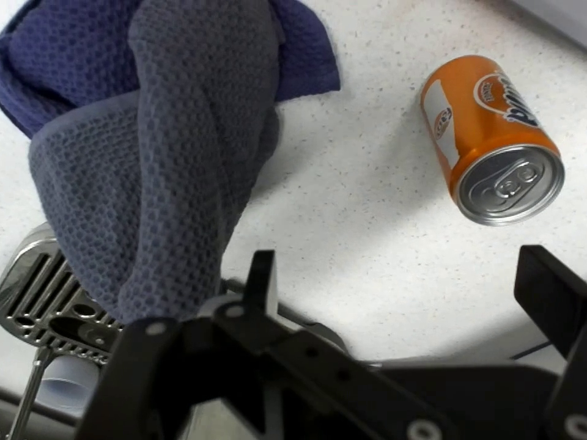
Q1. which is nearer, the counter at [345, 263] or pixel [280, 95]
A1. Pixel [280, 95]

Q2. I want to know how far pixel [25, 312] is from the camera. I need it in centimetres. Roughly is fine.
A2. 42 cm

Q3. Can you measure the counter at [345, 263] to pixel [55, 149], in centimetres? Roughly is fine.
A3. 27 cm

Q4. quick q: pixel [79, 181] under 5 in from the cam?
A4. Nope

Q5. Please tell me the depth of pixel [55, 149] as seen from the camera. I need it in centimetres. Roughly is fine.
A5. 24 cm

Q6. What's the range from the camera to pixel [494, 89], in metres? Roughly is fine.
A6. 0.24 m

